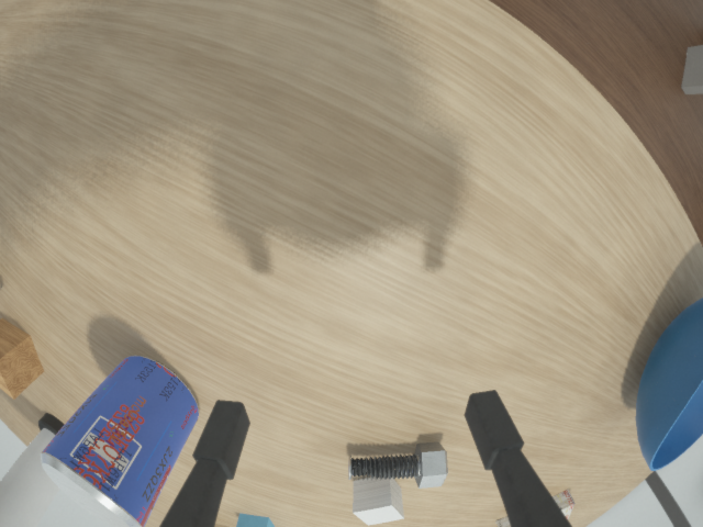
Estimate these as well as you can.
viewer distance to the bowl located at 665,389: 126 mm.
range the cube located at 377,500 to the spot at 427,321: 160 mm.
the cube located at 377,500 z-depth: 193 mm.
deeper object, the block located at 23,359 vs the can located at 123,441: The block.
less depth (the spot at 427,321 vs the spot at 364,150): The spot at 364,150.
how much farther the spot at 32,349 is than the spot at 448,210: 42 mm.
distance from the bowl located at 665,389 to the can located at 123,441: 354 mm.
